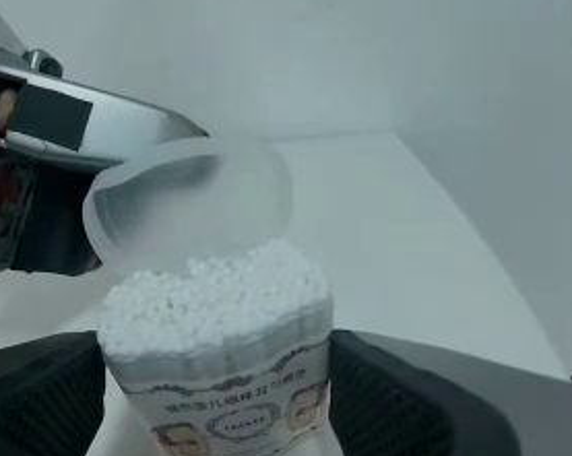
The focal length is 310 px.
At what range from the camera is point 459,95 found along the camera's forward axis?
1.575ft

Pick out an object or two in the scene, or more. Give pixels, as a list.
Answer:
- translucent round lid (199,201)
- clear cotton swab container (219,386)

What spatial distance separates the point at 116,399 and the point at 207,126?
54.3 cm

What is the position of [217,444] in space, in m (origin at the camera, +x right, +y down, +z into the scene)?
(-0.019, 0.070, 0.090)

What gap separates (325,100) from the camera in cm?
52.6

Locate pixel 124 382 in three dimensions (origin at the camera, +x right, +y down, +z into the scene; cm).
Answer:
(-4.1, 4.3, 7.4)

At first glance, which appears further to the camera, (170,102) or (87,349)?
(170,102)

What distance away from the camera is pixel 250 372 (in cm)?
7.8

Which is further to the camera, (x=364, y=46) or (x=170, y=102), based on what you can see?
(x=170, y=102)

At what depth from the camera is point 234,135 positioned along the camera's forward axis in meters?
0.586

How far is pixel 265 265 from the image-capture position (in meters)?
0.089

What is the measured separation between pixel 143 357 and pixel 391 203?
0.272 metres

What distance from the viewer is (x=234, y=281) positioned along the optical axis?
3.32 inches

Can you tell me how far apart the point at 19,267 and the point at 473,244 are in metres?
0.297

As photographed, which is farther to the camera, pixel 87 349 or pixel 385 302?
pixel 385 302

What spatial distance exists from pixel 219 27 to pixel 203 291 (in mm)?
567

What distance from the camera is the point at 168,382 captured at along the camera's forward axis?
0.242 feet

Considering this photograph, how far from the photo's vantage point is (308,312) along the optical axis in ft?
0.270
